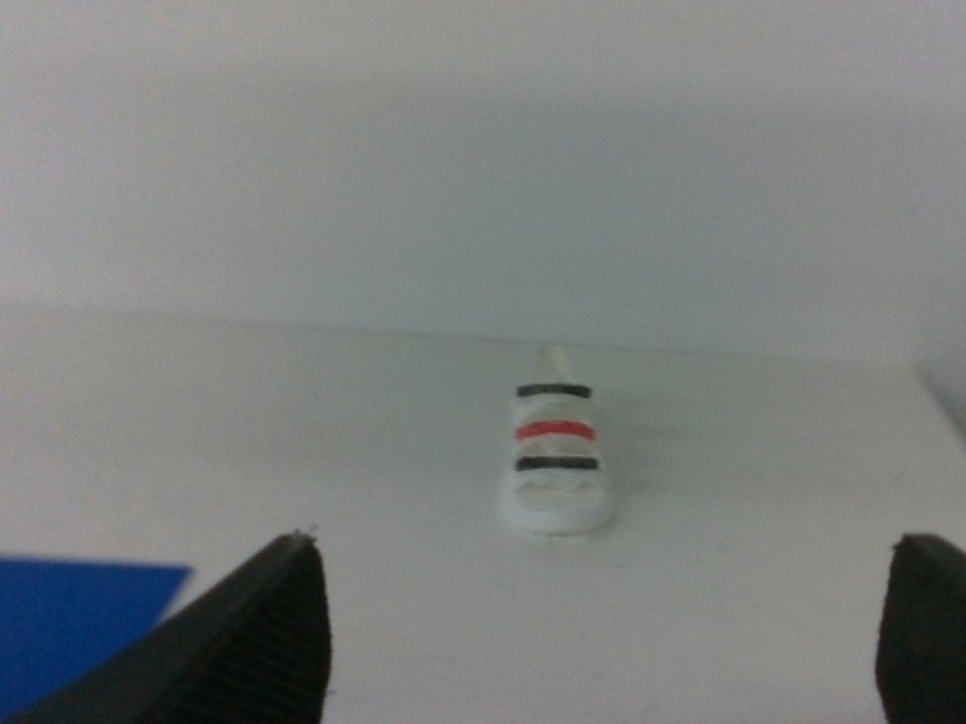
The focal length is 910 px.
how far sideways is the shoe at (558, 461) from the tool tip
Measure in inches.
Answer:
It comes to 0.2 inches to the left.
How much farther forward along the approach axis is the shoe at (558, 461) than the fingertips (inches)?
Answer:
The shoe at (558, 461): 11.7 inches.
